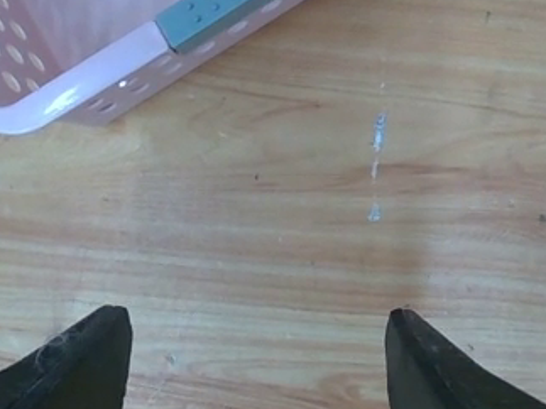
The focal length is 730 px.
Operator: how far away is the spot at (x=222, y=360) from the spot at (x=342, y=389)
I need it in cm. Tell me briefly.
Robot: The spot at (x=342, y=389) and the spot at (x=222, y=360) are 5.0 centimetres apart.
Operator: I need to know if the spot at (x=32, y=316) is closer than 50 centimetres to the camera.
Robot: Yes
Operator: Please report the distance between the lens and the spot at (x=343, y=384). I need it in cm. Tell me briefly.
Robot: Relative to the camera, the spot at (x=343, y=384) sits at a depth of 29.0 centimetres.
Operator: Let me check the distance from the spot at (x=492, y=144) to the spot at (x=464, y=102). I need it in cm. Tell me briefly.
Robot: The distance of the spot at (x=492, y=144) from the spot at (x=464, y=102) is about 2.0 centimetres.
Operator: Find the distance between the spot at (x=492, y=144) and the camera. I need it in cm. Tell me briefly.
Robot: The spot at (x=492, y=144) sits 28.3 centimetres from the camera.
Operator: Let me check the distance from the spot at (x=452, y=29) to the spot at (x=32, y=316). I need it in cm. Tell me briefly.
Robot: From the spot at (x=452, y=29) to the spot at (x=32, y=316) it is 21.0 centimetres.
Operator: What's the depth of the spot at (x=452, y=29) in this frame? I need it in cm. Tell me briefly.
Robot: The z-distance from the camera to the spot at (x=452, y=29) is 28.6 centimetres.
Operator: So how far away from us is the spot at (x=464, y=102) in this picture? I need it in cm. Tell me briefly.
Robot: Relative to the camera, the spot at (x=464, y=102) sits at a depth of 28.5 centimetres.
